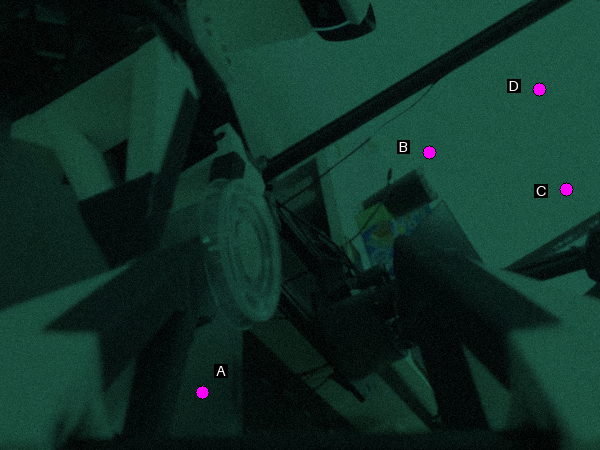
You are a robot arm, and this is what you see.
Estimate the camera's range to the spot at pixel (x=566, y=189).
1.31 m.
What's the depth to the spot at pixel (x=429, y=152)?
1.28 m.
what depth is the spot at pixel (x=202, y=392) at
0.48 m.
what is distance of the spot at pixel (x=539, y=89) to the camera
1.19 m.
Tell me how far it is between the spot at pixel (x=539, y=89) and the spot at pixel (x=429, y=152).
0.25 m.
